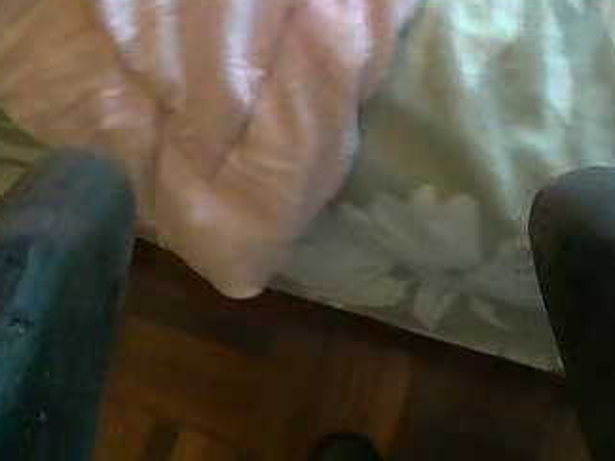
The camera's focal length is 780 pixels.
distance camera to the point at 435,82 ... 28.9 cm.
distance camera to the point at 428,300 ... 43.2 cm.
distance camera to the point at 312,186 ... 29.5 cm.
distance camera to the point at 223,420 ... 69.1 cm.
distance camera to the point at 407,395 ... 70.3 cm.
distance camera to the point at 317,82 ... 27.6 cm.
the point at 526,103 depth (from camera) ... 29.3 cm.
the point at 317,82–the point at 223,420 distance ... 47.6 cm.
